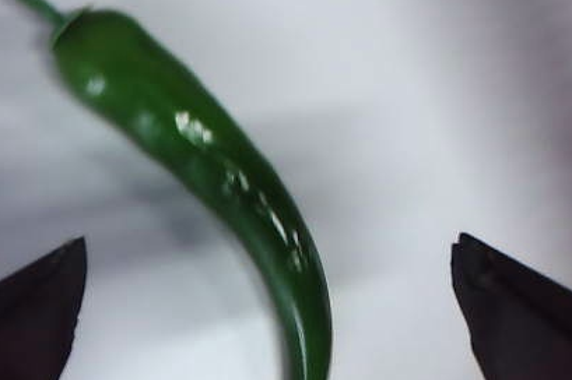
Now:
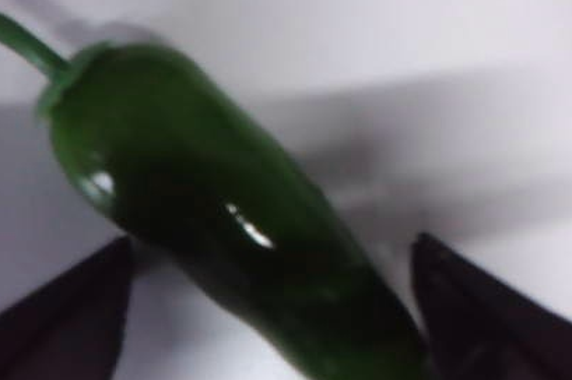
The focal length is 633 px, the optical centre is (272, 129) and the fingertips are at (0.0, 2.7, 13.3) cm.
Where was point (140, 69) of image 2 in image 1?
[109, 20]
